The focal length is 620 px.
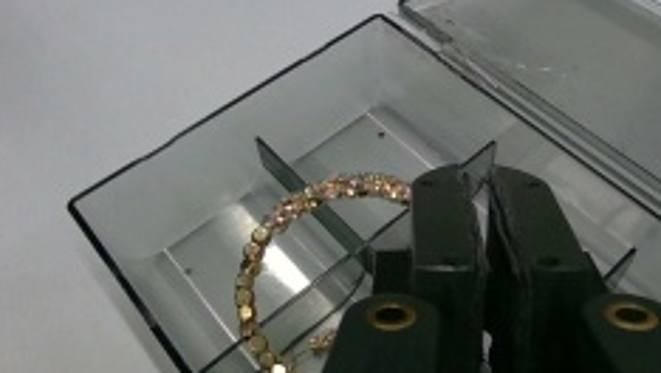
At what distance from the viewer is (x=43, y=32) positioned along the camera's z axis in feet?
1.034

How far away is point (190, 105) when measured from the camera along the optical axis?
0.273m

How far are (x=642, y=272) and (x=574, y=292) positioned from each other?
12.6 cm

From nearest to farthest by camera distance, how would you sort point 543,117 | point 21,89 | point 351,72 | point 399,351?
point 399,351 < point 543,117 < point 351,72 < point 21,89

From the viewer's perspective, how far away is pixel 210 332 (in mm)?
208

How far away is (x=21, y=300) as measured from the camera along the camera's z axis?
8.99 inches

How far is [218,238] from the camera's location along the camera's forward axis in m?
0.228

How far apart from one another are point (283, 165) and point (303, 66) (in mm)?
34

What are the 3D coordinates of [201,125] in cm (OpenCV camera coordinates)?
(-3.9, -1.9, 20.1)

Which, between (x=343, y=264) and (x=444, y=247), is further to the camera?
(x=343, y=264)

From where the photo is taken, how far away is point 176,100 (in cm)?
27.6

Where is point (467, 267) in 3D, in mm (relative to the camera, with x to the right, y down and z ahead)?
(17, 10, 76)

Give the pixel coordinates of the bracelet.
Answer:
(255, 264)

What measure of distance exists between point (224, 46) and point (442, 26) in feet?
0.381

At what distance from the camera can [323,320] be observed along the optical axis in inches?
7.88

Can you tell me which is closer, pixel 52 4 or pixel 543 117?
pixel 543 117

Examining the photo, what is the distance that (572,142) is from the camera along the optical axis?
0.585 ft

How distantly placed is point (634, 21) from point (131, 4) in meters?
0.242
